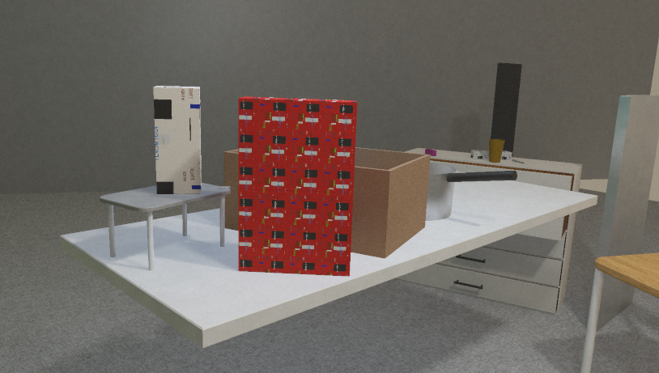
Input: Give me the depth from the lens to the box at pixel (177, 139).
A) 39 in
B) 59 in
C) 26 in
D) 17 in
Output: A)
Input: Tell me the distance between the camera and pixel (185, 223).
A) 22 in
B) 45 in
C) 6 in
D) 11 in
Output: B)
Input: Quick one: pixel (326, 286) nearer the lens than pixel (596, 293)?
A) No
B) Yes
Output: B)
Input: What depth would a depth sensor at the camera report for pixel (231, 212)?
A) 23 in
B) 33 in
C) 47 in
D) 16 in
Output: C)
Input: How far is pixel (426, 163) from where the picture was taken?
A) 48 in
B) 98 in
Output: A)
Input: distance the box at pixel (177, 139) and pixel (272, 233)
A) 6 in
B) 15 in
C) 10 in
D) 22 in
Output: C)
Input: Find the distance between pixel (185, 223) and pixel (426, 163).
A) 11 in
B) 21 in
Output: B)
